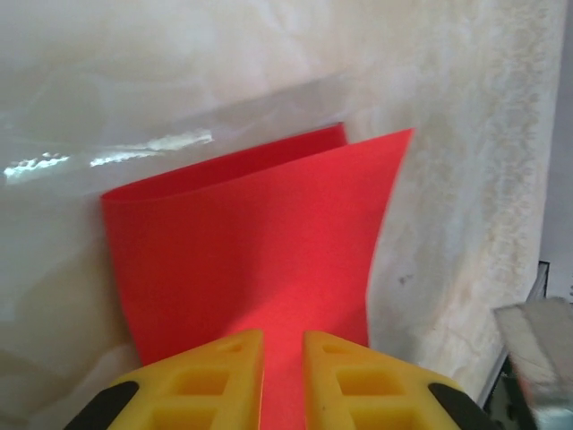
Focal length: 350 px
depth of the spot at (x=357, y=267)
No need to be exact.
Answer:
The depth of the spot at (x=357, y=267) is 147mm.
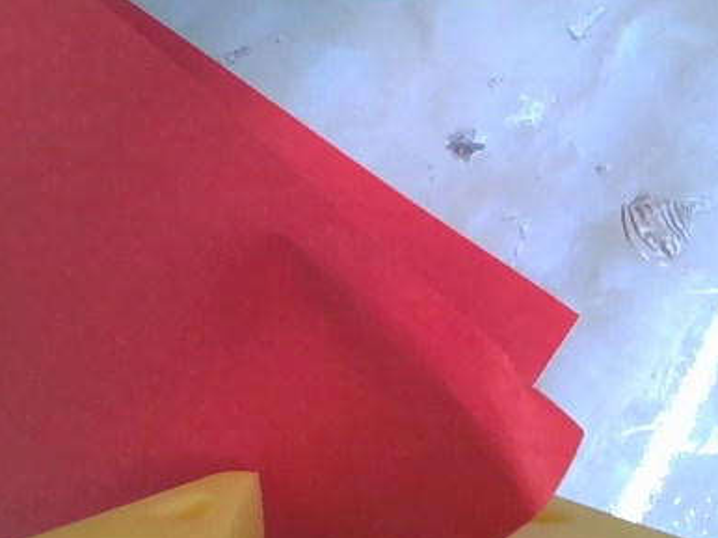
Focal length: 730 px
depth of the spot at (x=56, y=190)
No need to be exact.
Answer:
The depth of the spot at (x=56, y=190) is 108mm.
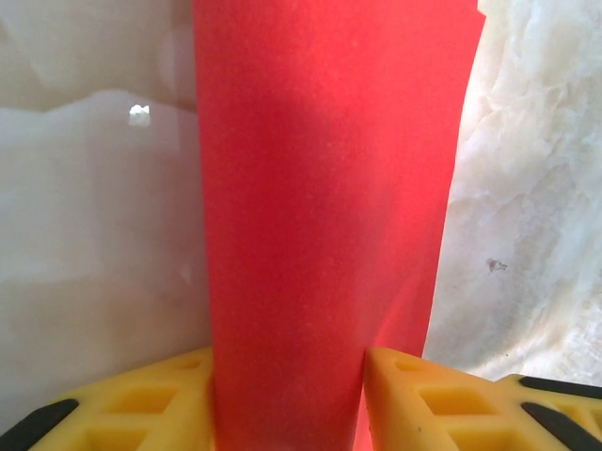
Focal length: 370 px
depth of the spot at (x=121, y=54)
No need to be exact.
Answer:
The depth of the spot at (x=121, y=54) is 61mm.
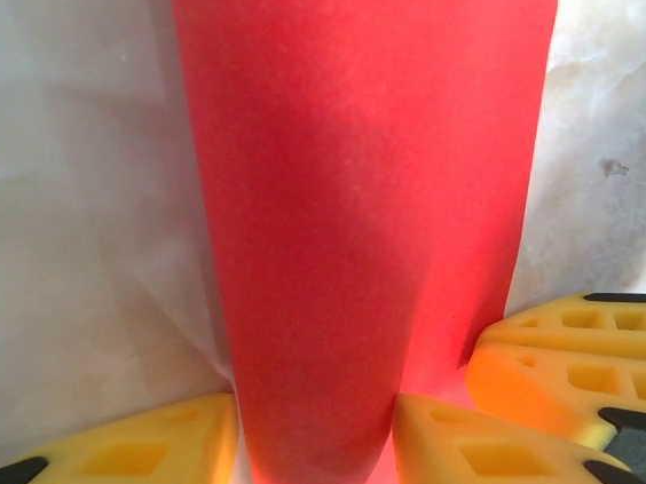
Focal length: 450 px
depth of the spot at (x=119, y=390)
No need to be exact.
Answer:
The depth of the spot at (x=119, y=390) is 77mm.
